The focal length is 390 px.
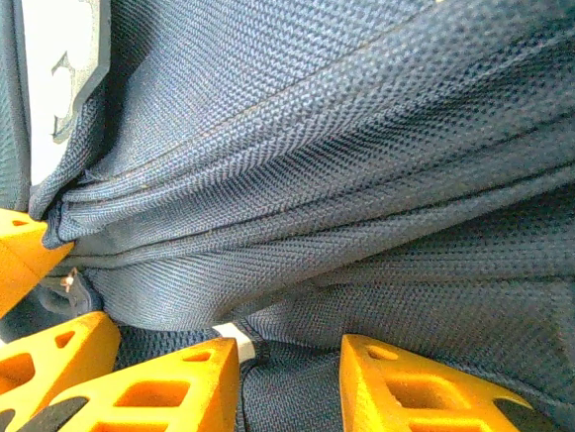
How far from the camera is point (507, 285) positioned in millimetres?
61

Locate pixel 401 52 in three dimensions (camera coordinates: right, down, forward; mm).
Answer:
(14, -21, 49)

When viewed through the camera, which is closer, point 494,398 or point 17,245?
point 494,398

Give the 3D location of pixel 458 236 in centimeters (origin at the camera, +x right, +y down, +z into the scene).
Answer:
(2.8, 0.3, 6.3)

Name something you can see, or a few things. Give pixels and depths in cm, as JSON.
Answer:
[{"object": "backpack", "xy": [370, 127], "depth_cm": 5.6}]

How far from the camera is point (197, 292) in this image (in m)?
0.08

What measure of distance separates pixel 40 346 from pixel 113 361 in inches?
0.88

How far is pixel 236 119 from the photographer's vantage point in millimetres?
64

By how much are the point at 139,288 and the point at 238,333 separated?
0.03 metres

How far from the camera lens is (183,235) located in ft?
0.26

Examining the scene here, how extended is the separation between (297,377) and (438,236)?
0.176ft

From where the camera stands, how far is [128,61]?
0.09 metres

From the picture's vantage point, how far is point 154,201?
77mm

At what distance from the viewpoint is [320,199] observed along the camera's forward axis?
0.07 m

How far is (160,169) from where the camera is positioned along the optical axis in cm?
7.4

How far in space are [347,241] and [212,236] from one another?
0.087ft

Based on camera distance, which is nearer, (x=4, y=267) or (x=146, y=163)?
(x=146, y=163)
